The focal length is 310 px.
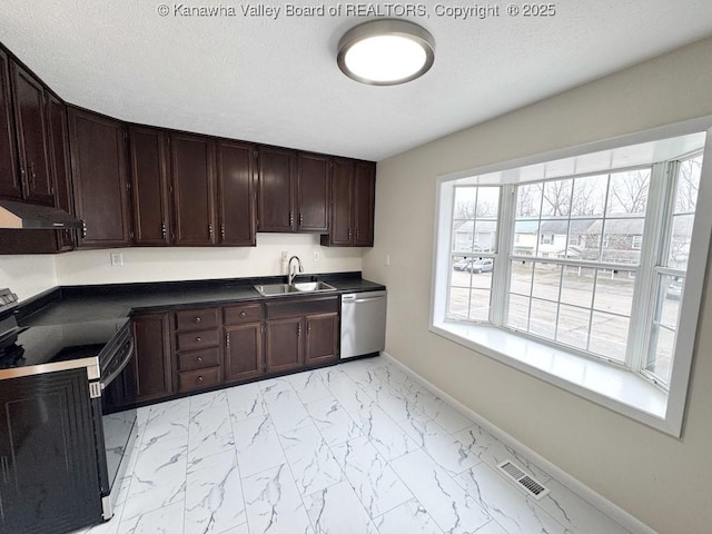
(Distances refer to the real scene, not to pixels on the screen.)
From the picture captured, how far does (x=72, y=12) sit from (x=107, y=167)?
57.8 inches

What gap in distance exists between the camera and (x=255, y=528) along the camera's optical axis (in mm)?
1538

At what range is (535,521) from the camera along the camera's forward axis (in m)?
1.62

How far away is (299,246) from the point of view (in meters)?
3.63

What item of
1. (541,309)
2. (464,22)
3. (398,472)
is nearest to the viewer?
(464,22)

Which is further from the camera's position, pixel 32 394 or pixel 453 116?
pixel 453 116

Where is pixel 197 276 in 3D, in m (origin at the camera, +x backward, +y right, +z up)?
(-3.13, -1.63, -0.10)

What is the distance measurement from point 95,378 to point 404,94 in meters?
2.26

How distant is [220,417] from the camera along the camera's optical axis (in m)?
2.44

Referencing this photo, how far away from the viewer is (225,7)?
1.20 m

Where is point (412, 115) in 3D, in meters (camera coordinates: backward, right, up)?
(-2.21, 0.41, 1.10)

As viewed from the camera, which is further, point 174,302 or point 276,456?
point 174,302

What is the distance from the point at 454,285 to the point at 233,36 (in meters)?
2.51

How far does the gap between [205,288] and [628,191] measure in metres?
3.58

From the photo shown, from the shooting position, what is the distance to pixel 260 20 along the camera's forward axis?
127 centimetres

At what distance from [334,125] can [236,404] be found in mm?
2487

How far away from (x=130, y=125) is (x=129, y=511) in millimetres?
2696

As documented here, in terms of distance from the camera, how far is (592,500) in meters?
1.73

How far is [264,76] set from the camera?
1.71 m

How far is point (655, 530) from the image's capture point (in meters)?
1.51

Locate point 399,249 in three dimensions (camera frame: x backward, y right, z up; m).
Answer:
(-3.32, 0.48, 0.19)

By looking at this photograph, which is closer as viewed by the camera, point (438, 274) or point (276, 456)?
point (276, 456)

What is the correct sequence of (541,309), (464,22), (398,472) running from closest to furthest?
(464,22) → (398,472) → (541,309)
